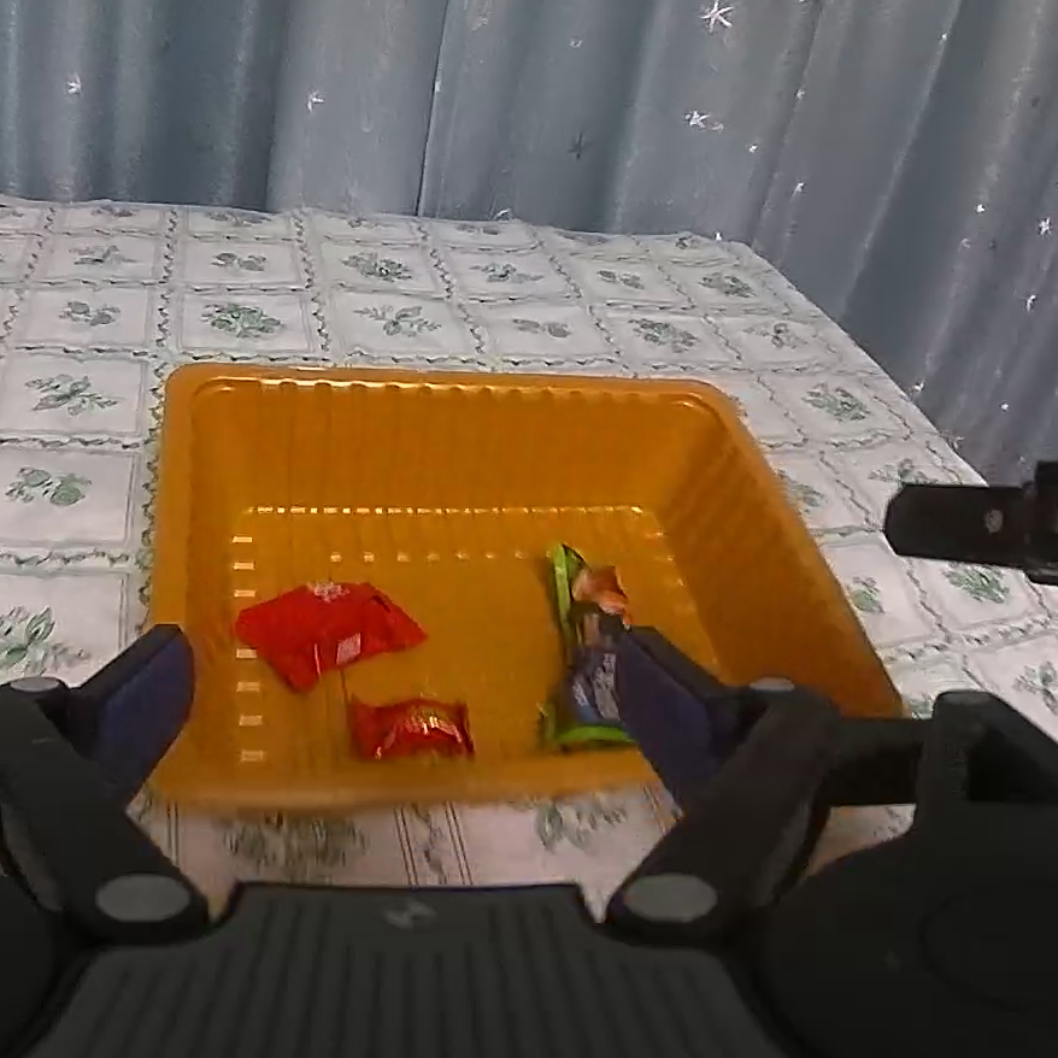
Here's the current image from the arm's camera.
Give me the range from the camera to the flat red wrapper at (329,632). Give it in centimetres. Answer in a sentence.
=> Along the camera's viewing axis, the flat red wrapper at (329,632) is 34.4 cm out.
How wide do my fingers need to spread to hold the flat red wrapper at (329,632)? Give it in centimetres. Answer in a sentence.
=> The breadth of the flat red wrapper at (329,632) is about 3.6 cm.
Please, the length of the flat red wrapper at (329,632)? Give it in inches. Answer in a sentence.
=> The estimate for the length of the flat red wrapper at (329,632) is 2.3 in.
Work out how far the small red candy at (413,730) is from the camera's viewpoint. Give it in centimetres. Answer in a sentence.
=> Relative to the camera, the small red candy at (413,730) sits at a depth of 32.1 cm.
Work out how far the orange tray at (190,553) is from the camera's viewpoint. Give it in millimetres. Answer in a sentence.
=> Measured from the camera, the orange tray at (190,553) is 318 mm away.
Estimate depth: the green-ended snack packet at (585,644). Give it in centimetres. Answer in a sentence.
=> The green-ended snack packet at (585,644) is at a depth of 36.2 cm.
